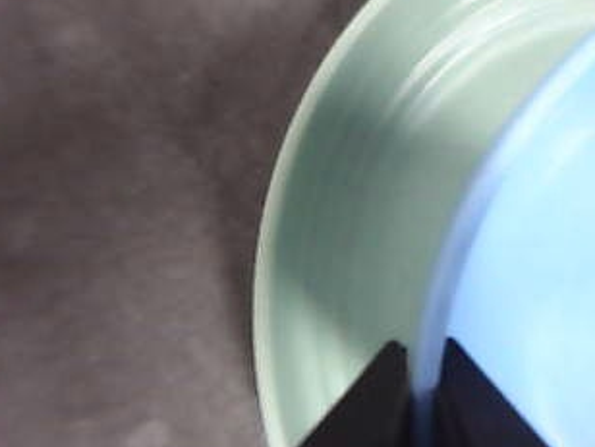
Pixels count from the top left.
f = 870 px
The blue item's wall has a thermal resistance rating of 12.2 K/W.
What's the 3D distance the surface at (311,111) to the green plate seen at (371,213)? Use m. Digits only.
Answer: 0.030
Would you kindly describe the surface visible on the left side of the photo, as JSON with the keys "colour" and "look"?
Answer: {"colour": "dark greyish-brown", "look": "mottled and blurry"}
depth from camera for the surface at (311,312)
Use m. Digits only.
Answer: 0.190
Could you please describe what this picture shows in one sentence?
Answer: A blue rounded dish is at a gripper's dark fingertips, above a pale green round dish on a dark greyish-brown surface.
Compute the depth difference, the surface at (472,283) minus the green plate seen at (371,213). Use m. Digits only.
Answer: -0.045
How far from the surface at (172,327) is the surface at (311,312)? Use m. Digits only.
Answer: 0.034
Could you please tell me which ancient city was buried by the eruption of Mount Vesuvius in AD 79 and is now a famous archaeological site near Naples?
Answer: Pompeii
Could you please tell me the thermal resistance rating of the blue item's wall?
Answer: Its thermal resistance rating is 12.2 K/W.
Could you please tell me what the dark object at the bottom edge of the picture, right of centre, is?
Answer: It is the tips of the gripper's fingers.
